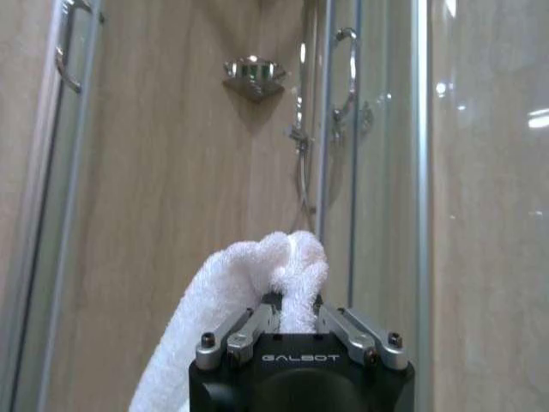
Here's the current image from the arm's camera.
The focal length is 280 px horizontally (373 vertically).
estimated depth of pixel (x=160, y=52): 1.1 metres
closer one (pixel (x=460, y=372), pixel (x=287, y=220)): pixel (x=460, y=372)
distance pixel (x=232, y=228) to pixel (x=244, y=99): 0.5 metres
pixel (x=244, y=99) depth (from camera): 1.4 metres
